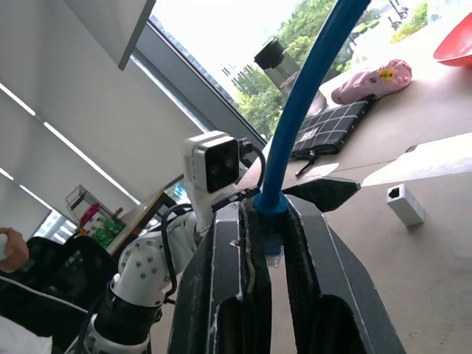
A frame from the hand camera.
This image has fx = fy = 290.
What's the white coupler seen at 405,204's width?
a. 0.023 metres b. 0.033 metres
a.
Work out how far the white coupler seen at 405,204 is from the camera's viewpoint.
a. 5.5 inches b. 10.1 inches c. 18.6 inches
b.
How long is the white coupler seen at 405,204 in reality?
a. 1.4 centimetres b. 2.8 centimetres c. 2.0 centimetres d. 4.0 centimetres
d.
